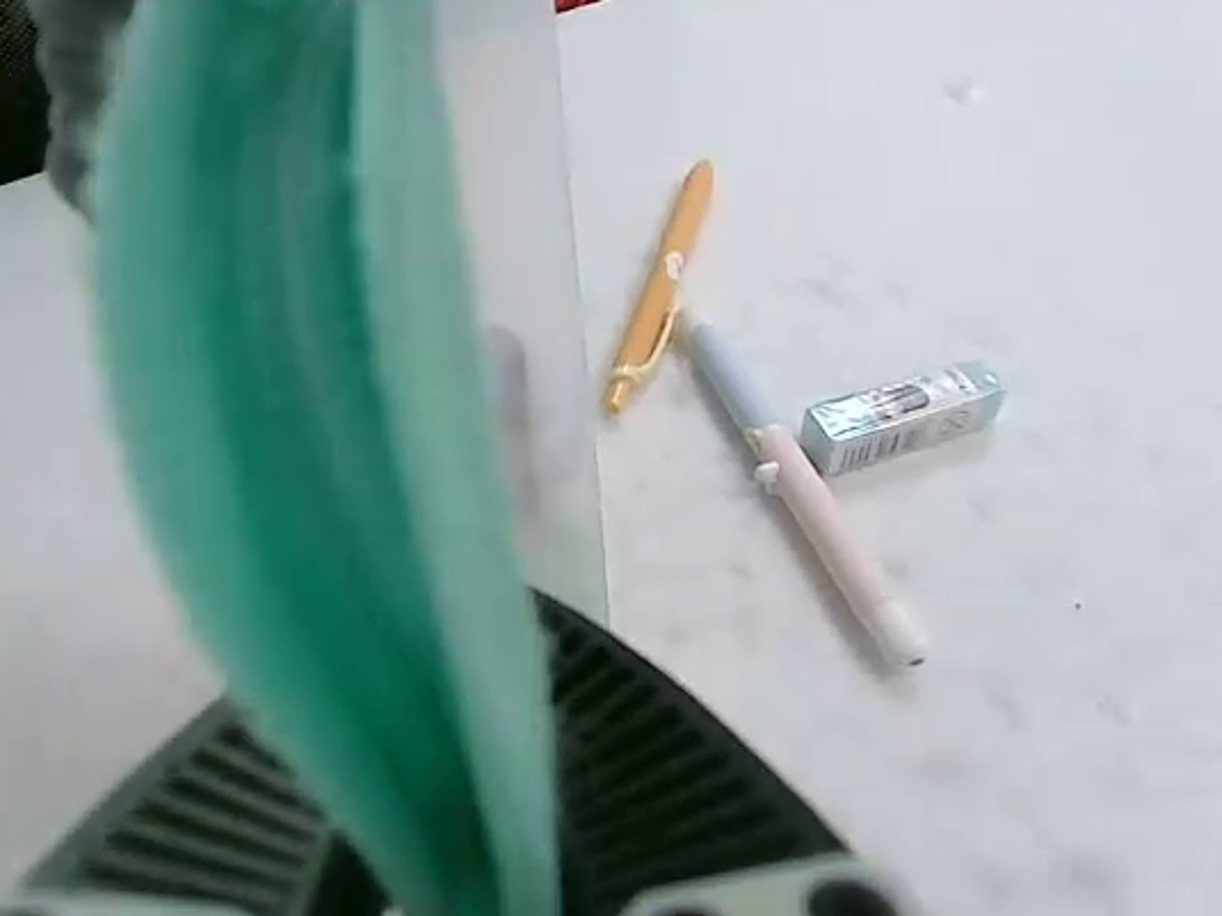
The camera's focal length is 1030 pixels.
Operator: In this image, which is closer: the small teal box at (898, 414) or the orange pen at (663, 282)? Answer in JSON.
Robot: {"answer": "small teal box"}
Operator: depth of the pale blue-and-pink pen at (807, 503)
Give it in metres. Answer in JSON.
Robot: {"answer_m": 0.29}
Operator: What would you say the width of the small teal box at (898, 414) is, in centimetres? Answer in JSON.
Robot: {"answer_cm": 2}
